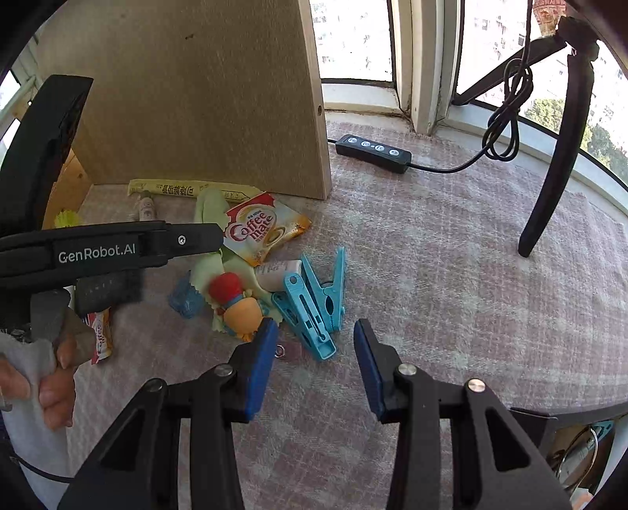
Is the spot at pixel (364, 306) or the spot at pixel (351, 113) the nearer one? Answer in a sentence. In the comparison between the spot at pixel (364, 306) and the spot at pixel (351, 113), the closer to the camera is the spot at pixel (364, 306).
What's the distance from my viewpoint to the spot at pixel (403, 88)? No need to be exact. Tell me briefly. The spot at pixel (403, 88) sits 18 cm from the camera.
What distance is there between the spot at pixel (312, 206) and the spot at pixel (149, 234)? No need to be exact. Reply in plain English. Straight-line distance, the spot at pixel (312, 206) to the spot at pixel (149, 234): 13 cm.
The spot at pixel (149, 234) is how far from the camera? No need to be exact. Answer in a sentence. The image puts the spot at pixel (149, 234) at a depth of 8 cm.
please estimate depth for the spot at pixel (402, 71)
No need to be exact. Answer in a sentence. In camera coordinates, the spot at pixel (402, 71) has a depth of 16 cm.
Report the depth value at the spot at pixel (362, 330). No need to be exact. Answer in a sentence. Relative to the camera, the spot at pixel (362, 330) sits at a depth of 11 cm.
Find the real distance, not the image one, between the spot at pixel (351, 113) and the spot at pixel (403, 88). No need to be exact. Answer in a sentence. The Euclidean distance from the spot at pixel (351, 113) to the spot at pixel (403, 88) measures 7 cm.
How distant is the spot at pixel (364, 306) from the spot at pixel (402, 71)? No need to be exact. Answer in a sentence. The 3D distance between the spot at pixel (402, 71) and the spot at pixel (364, 306) comes to 21 cm.
